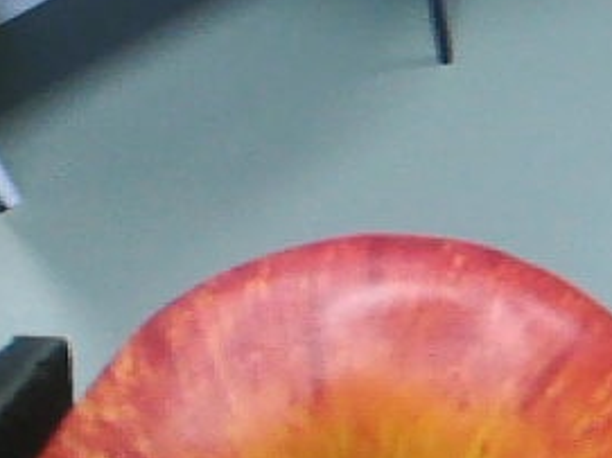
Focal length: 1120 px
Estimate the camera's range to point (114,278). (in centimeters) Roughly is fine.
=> 147
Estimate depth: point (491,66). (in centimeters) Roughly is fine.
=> 159
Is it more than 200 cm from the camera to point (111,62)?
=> no
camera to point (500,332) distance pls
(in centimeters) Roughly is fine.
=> 10
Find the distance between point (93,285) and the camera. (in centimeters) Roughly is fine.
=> 147
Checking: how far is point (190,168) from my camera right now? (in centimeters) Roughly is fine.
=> 155
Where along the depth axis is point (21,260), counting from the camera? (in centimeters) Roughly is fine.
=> 150
